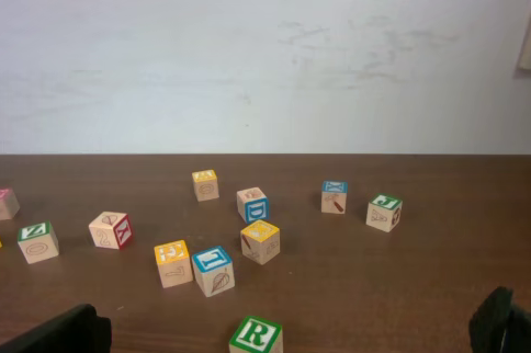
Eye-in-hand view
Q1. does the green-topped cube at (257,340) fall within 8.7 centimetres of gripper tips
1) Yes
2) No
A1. 2

